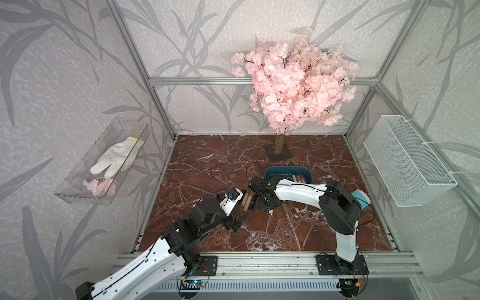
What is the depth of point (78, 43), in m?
0.61
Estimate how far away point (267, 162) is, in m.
1.09
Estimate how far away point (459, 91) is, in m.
0.61
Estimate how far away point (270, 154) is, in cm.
112.6
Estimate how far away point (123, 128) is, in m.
0.80
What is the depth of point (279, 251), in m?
0.80
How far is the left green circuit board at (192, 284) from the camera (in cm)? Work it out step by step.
Edge pixels: (179, 284), (205, 284)
True size ≈ 10.5 cm
Size in the image = 205 - 179 = 26 px
Focal length ≈ 180 px
Depth = focal length * true size / size in the image = 180 * 10.5 / 26 = 72.7 cm
